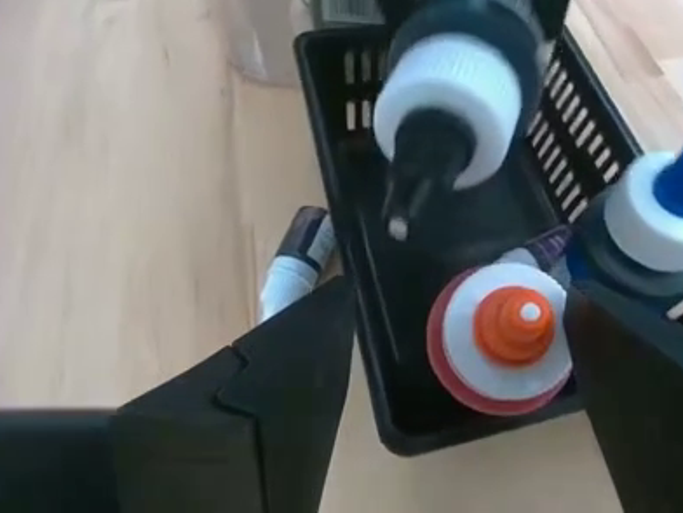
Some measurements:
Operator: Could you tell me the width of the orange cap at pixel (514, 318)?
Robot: Roughly 1.5 cm
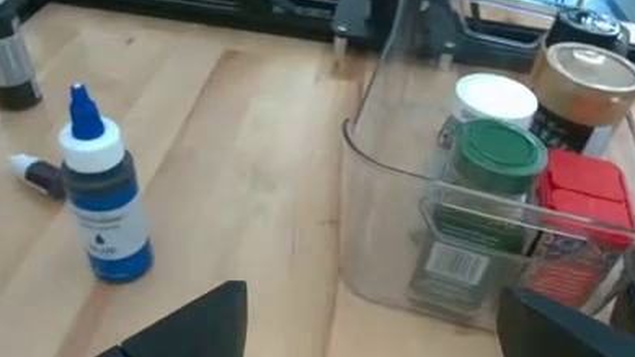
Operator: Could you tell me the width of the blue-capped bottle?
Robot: Roughly 3.4 cm
